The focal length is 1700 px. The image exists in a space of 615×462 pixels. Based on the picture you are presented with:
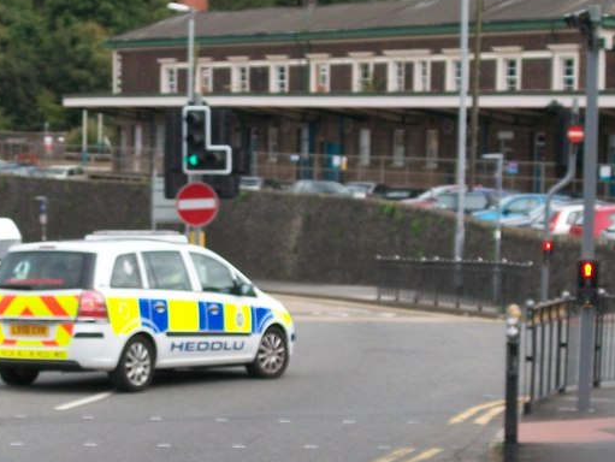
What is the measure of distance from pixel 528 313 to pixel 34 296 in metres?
5.57

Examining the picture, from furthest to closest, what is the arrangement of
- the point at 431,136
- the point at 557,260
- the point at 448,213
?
the point at 431,136 > the point at 448,213 > the point at 557,260

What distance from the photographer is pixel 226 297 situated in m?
20.1

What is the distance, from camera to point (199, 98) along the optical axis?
33.7 meters

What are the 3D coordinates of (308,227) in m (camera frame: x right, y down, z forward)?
(0.04, -0.10, 57.03)

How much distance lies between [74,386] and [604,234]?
872 inches

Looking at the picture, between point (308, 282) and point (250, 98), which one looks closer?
point (308, 282)

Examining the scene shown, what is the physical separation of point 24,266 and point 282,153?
5703 centimetres

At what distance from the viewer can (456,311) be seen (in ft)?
126

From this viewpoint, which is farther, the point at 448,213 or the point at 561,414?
the point at 448,213

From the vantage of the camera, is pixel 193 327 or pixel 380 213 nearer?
pixel 193 327

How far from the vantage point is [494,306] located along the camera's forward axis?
1488 inches

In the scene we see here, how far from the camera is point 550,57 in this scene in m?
66.4

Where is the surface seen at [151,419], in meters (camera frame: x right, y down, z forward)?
(-1.51, 1.82, 16.39)

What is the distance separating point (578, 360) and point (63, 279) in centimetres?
566

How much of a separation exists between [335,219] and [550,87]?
14.5 metres

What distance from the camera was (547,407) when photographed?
17.1 m

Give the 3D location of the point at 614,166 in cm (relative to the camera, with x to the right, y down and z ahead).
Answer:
(1043, -219, 5799)

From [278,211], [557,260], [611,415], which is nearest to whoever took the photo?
[611,415]

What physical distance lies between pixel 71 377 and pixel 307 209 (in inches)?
1447

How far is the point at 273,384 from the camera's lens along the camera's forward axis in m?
20.1

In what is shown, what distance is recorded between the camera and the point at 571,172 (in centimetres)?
3050

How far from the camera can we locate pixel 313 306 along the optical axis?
4363 centimetres
